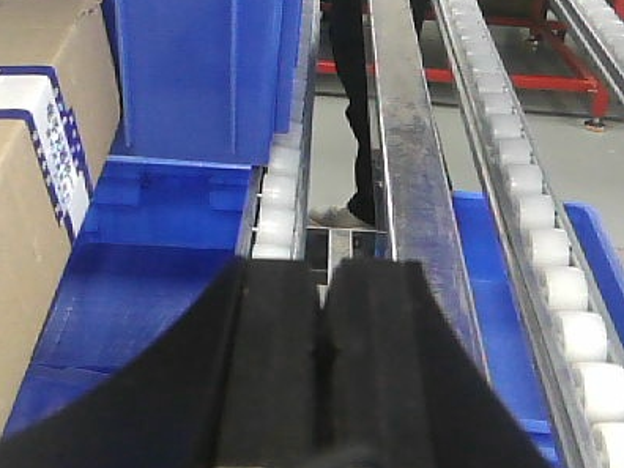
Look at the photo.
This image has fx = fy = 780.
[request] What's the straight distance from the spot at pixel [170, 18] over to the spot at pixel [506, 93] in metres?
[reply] 0.315 m
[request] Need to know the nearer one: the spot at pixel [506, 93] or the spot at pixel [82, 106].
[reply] the spot at pixel [82, 106]
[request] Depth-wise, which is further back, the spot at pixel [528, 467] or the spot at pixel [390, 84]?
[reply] the spot at pixel [390, 84]
